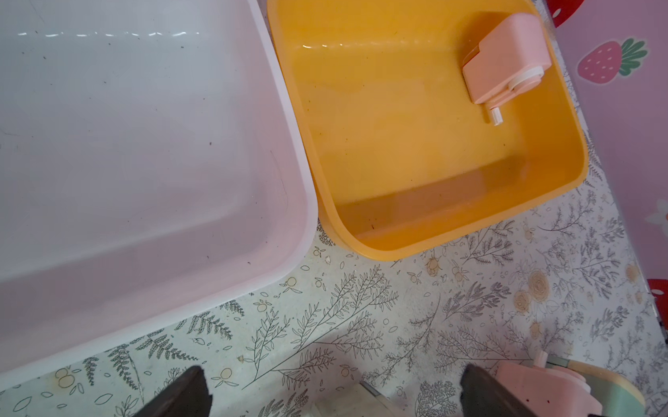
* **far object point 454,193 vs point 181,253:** point 454,193
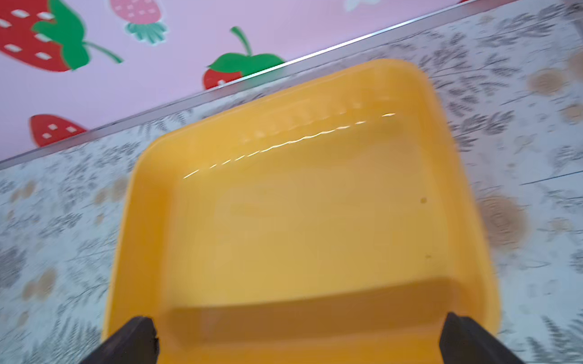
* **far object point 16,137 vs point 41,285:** point 16,137
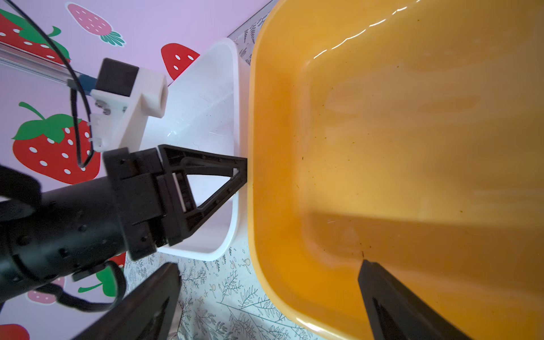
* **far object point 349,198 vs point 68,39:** point 68,39
